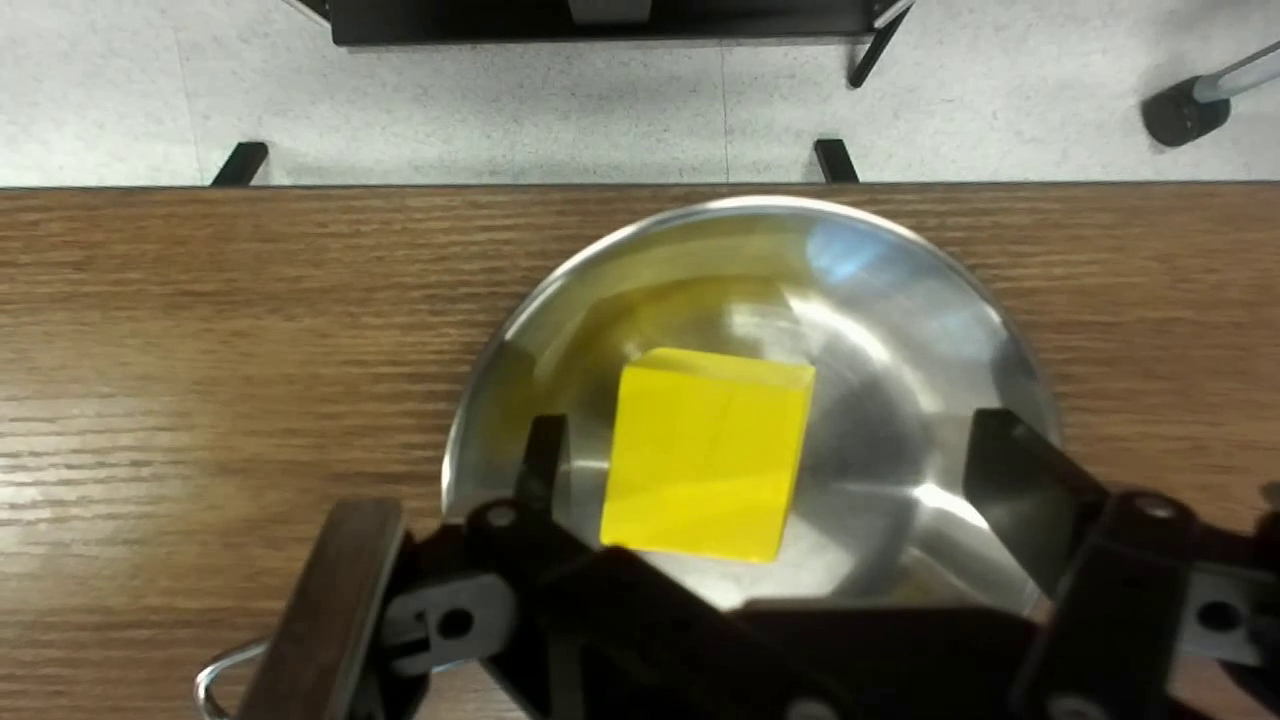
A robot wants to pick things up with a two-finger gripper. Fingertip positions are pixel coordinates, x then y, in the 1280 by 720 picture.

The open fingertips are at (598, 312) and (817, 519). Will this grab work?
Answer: Yes

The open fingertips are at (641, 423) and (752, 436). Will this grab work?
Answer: No

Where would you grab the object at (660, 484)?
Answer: [[566, 412], [824, 453]]

